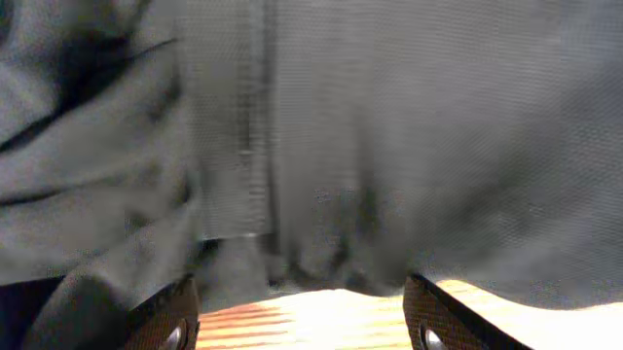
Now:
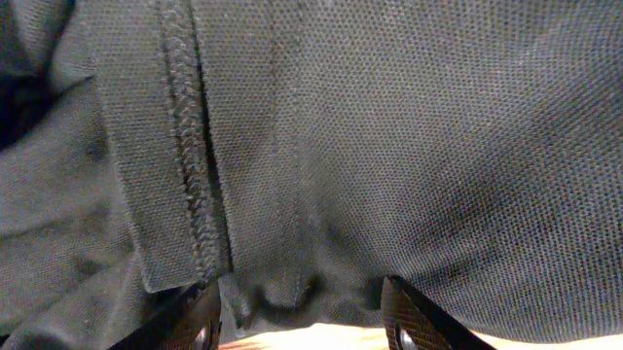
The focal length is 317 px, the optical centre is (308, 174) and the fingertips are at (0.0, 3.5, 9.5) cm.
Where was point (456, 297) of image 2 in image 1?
[479, 267]
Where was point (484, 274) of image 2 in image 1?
[509, 248]
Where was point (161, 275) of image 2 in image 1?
[215, 226]
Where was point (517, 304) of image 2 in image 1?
[539, 276]
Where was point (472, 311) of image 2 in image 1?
[495, 280]
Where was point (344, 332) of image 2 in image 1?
[363, 300]
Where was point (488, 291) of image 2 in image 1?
[511, 264]
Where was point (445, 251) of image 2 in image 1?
[472, 223]
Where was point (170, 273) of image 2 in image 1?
[224, 224]
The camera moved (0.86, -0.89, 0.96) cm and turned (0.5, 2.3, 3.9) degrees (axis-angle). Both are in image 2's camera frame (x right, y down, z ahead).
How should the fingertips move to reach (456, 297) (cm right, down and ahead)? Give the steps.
In image 1: (479, 267)
Lens distortion: small
Corrected for the turn = (479, 267) rotated by (-0.5, -2.3, -3.9) degrees = (469, 257)
Parallax in y = 257 − 297 = -40 px
Pixels from centre = 257 − 174 = 83 px
Depth = (focal length × move down − pixels from centre × move ahead) ÷ parallax = (317 × (-0.89) − 83 × 0.96) ÷ (-40) = (-282.13 − 79.68) ÷ (-40) = -361.81 ÷ (-40) = 9.0 cm
Right of the camera = (x − centre x) × depth ÷ focal length = (456 − 308) × 9.0 ÷ 317 = 4.2 cm
Down from the camera = (y − centre y) × depth ÷ focal length = (297 − 174) × 9.0 ÷ 317 = 3.5 cm
From the fingertips = (right, down, depth) − fingertips = (4.2, 3.5, 9.0) − (0.0, 3.5, 9.5) = (4.2, 0.0, -0.5) cm
Is that point where the fingertips would close? maybe
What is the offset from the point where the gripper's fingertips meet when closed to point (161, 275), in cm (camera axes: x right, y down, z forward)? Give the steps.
In image 1: (215, 226)
Lens distortion: small
Corrected for the turn = (215, 226) rotated by (-0.5, -2.3, -3.9) degrees = (205, 236)
Parallax in x = 205 − 161 = 44 px
Pixels from centre = 205 − 308 = -103 px
Depth = (focal length × move right − pixels from centre × move ahead) ÷ parallax = (317 × 0.86 − (-103) × 0.96) ÷ 44 = (272.62 − (-98.88)) ÷ 44 = 371.5 ÷ 44 = 8.4 cm
Right of the camera = (x − centre x) × depth ÷ focal length = (161 − 308) × 8.4 ÷ 317 = -3.9 cm
Down from the camera = (y − centre y) × depth ÷ focal length = (275 − 174) × 8.4 ÷ 317 = 2.7 cm
From the fingertips = (right, down, depth) − fingertips = (-3.9, 2.7, 8.4) − (0.0, 3.5, 9.5) = (-3.9, -0.8, -1.1) cm
Is that point where the fingertips would close? maybe
